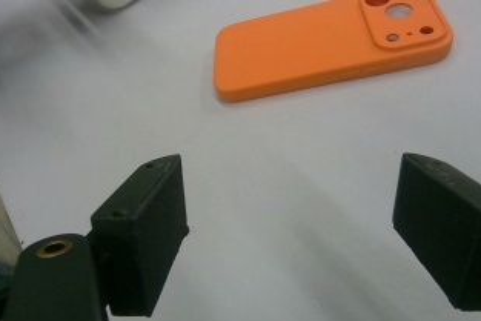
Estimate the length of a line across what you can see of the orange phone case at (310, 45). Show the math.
Real span ~ 14.9 cm
Edges: (215, 64), (444, 19)
Span in the image = sqrt((444 - 215)**2 + (64 - 19)**2) = 233 px
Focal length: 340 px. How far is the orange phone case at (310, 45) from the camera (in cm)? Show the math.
Depth = focal length * real span / span in the image = 340 * 14.9 / 233 = 21.7 cm
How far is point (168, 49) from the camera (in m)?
0.28
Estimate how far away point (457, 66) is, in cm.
20.0
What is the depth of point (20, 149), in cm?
25.2
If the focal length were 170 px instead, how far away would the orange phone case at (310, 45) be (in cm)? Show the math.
Depth = focal length * real span / span in the image = 170 * 14.9 / 233 = 10.9 cm
